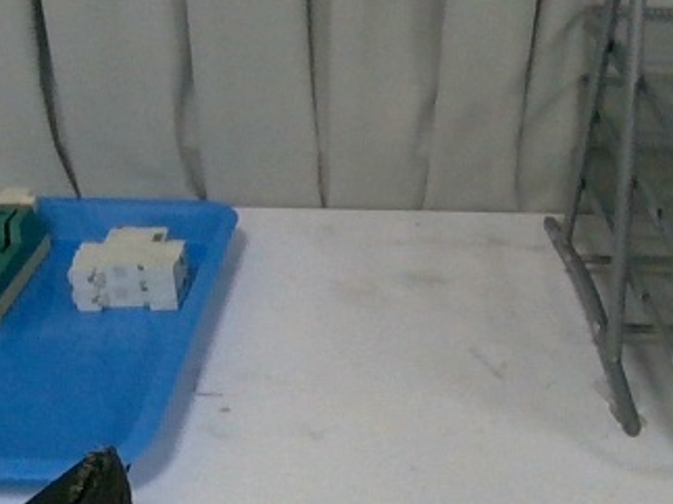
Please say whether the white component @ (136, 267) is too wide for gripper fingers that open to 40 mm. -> Yes.
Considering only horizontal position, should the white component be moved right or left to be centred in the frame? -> Right.
